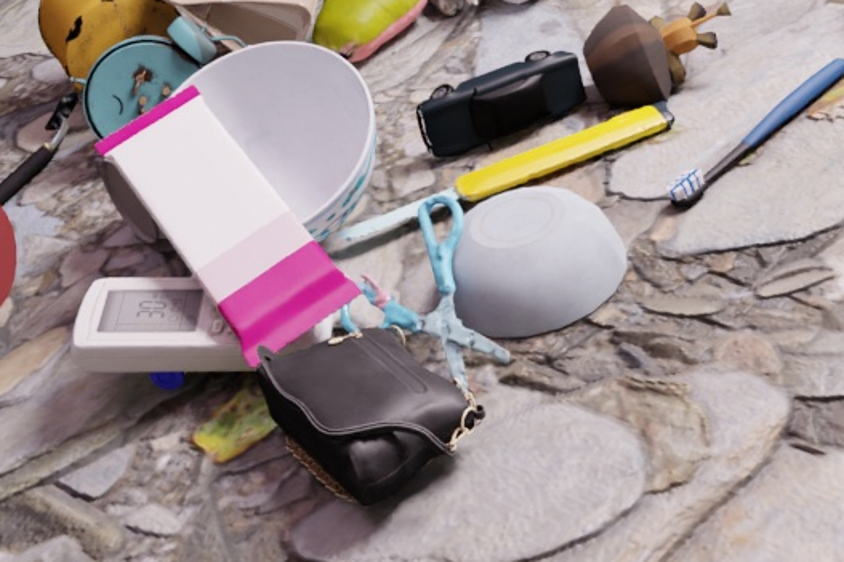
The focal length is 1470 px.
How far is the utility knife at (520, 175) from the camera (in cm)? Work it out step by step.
Opposite edges: (327, 244), (671, 111)
Physical size across the view: about 22.5 cm
Size in pixels = sqrt((671 - 327)^2 + (244 - 111)^2) = 369 px
Distance = focal length * physical size / size in pixels = 1470 * 22.5 / 369 = 89.6 cm
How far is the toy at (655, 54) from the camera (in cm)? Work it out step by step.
Opposite edges: (583, 47), (716, 47)
Physical size across the view: about 8.6 cm
Size in pixels = 716 - 583 = 133 px
Distance = focal length * physical size / size in pixels = 1470 * 8.6 / 133 = 95.1 cm
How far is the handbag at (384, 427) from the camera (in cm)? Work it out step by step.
Opposite edges: (264, 349), (404, 489)
Physical size across the view: about 9.6 cm
Size in pixels = sqrt((404 - 264)^2 + (489 - 349)^2) = 198 px
Distance = focal length * physical size / size in pixels = 1470 * 9.6 / 198 = 71.3 cm
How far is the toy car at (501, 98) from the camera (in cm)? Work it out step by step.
Opposite edges: (419, 131), (581, 73)
Physical size across the view: about 11.1 cm
Size in pixels = sqrt((581 - 419)^2 + (131 - 73)^2) = 172 px
Distance = focal length * physical size / size in pixels = 1470 * 11.1 / 172 = 94.9 cm
